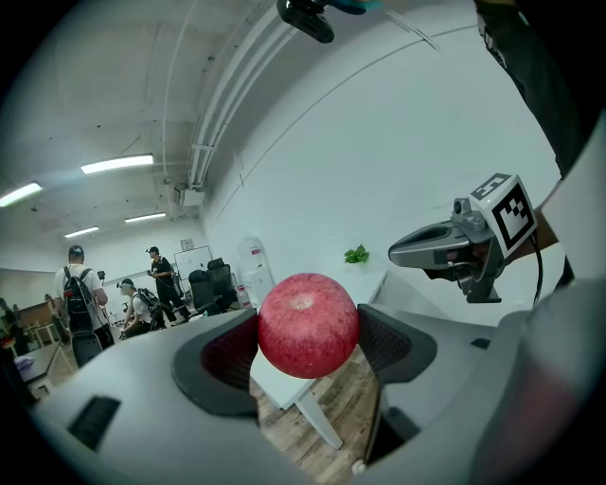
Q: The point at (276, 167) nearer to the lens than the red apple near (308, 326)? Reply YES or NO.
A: NO.
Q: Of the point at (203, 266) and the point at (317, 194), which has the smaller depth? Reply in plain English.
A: That would be the point at (317, 194).
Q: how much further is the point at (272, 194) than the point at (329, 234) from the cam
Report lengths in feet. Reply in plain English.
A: Roughly 1.3ft.
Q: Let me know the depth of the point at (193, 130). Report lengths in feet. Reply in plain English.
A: Roughly 5.1ft.
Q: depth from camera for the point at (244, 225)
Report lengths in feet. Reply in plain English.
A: 7.1ft from the camera.
